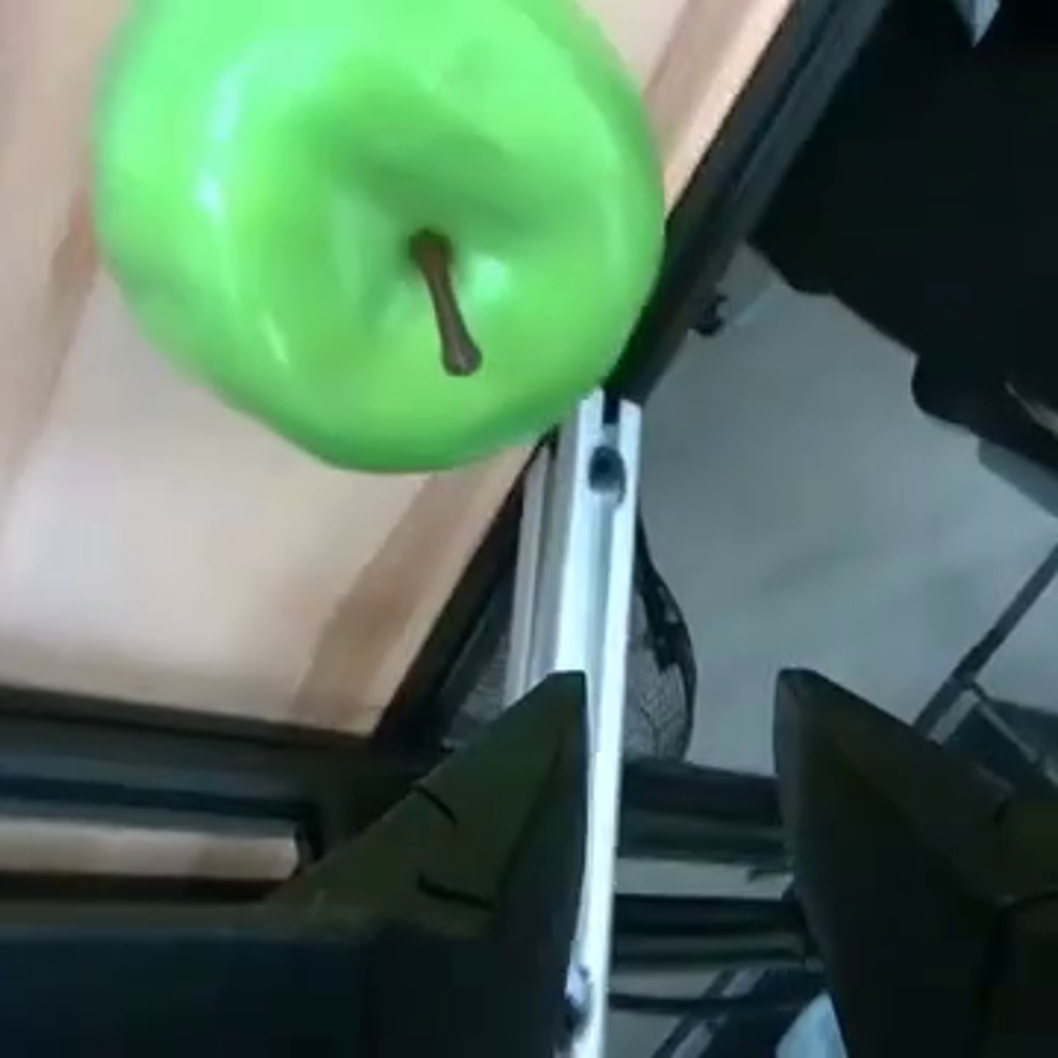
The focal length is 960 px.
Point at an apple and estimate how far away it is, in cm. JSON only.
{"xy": [380, 201], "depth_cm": 11.5}
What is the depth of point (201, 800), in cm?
22.2
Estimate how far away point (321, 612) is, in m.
0.228
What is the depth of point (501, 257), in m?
0.124
